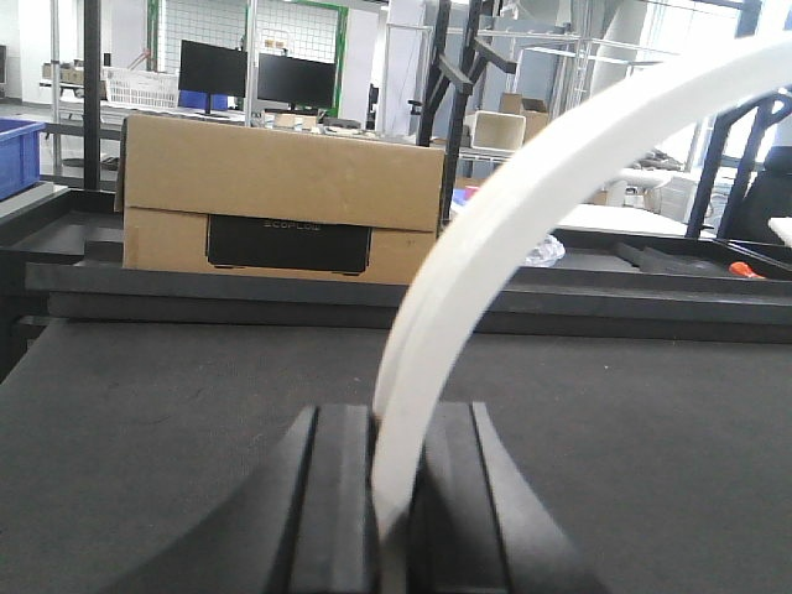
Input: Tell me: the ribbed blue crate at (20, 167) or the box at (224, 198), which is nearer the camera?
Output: box
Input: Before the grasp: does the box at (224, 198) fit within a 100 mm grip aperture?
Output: no
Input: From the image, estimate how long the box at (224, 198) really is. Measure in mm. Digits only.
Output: 472
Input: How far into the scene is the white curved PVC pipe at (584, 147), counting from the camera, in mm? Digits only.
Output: 78
